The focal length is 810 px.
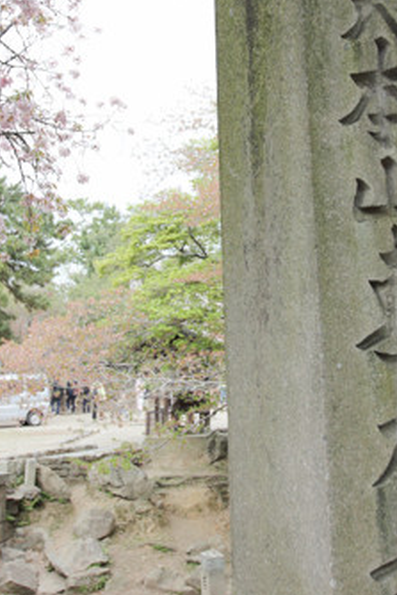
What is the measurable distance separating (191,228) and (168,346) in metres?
1.75

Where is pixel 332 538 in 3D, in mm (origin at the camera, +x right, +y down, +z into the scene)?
(313, 556, 1952)

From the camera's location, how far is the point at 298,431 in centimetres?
206

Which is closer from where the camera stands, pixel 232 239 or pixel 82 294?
pixel 232 239

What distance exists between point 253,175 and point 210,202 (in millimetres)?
8675

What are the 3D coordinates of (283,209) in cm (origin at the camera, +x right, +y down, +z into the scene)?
(23, -23, 211)

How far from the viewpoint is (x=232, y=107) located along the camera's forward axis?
2375mm

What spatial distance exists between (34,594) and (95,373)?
2.93 meters

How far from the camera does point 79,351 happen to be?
10.9m

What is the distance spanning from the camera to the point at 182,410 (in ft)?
40.1

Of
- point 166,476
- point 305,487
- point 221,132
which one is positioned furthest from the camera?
point 166,476

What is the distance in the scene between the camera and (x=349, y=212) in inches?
80.2

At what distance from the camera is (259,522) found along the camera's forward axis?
2.24 meters

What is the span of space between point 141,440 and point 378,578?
42.4 feet

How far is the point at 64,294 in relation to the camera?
32.9 meters

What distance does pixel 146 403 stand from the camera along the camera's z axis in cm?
1289

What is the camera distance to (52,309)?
84.1 feet

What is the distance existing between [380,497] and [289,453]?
0.24m

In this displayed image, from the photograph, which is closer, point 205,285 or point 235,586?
point 235,586

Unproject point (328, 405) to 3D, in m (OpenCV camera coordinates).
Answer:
(0.31, 0.25, 1.97)

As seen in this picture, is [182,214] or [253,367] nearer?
[253,367]

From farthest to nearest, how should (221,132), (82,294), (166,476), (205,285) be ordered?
(82,294) > (166,476) > (205,285) > (221,132)

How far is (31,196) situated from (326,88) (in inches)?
284
